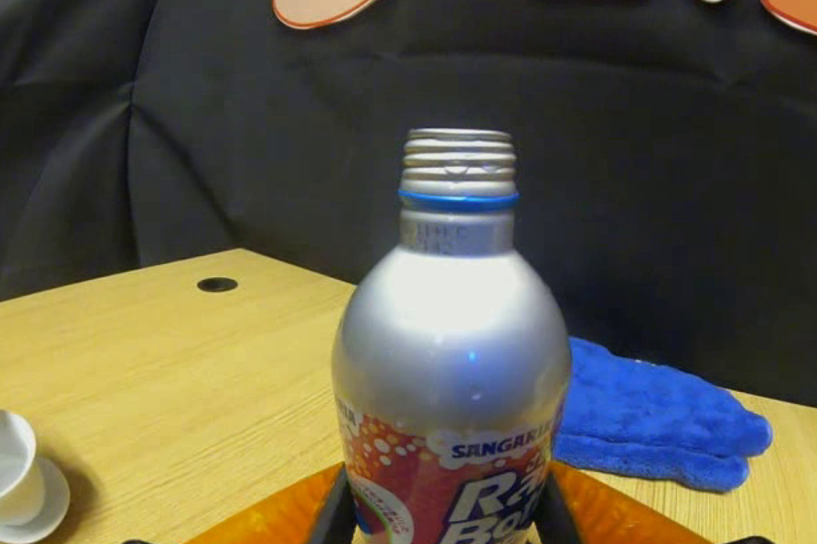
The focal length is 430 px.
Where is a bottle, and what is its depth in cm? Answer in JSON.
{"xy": [452, 358], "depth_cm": 8.1}
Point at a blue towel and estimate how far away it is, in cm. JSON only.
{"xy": [653, 424], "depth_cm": 25.0}
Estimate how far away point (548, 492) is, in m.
0.118
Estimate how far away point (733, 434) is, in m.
0.235
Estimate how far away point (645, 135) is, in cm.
35.0
